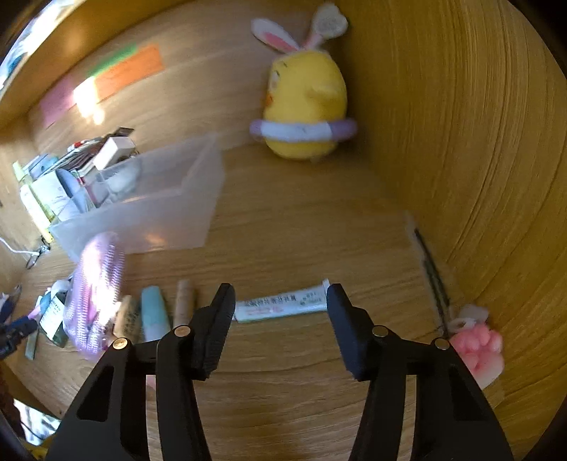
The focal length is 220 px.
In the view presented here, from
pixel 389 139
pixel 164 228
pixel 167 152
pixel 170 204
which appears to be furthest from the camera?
pixel 167 152

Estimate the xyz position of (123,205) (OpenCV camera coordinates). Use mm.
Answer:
(-151, -29, 173)

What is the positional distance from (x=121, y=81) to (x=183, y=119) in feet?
0.59

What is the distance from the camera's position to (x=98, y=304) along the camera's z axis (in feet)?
0.42

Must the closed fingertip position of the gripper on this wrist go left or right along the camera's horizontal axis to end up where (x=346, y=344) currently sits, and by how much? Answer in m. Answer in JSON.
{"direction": "right", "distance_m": 0.026}

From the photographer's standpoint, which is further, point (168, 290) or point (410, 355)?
point (168, 290)

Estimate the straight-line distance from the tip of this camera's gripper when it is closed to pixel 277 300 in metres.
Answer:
0.03

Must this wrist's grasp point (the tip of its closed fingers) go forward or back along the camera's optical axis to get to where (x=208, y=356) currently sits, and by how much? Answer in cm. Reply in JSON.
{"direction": "back", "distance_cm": 6.3}

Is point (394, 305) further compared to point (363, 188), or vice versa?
point (363, 188)

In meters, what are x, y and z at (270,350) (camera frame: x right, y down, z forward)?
(-0.006, 0.078, 0.135)

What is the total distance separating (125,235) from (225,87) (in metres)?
0.32

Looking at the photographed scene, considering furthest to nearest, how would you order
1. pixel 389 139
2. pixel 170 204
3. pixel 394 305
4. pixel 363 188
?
pixel 363 188, pixel 389 139, pixel 170 204, pixel 394 305

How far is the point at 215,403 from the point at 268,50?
48.4 cm

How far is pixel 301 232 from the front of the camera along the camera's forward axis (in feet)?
0.71

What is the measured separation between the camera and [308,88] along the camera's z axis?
0.23 metres

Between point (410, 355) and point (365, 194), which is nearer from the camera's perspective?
point (410, 355)

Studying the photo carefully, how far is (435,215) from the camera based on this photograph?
0.17 meters

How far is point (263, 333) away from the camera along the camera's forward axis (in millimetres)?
146

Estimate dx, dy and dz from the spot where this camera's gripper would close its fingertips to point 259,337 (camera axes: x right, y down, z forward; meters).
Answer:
(-0.015, 0.036, 0.014)

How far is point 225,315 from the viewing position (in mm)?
93

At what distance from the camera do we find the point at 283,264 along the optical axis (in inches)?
7.50

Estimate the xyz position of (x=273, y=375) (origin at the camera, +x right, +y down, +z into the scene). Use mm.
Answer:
(-3, 91, 122)

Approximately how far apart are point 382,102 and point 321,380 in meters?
0.28

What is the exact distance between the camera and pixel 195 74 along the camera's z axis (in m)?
0.31

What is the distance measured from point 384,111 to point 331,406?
0.952 feet

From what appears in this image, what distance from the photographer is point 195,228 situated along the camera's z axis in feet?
0.66

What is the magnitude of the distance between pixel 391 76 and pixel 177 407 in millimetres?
292
